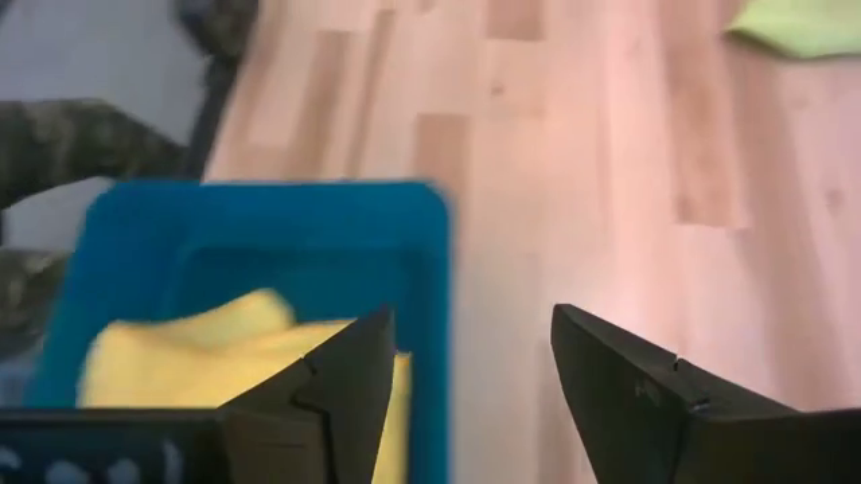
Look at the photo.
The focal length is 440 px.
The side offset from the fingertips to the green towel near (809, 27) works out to 277 mm right.
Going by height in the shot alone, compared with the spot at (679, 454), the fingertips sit higher.
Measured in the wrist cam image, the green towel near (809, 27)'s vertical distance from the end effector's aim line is 95 mm up.
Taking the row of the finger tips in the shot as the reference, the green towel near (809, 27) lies above it.
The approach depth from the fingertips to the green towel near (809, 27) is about 274 mm.
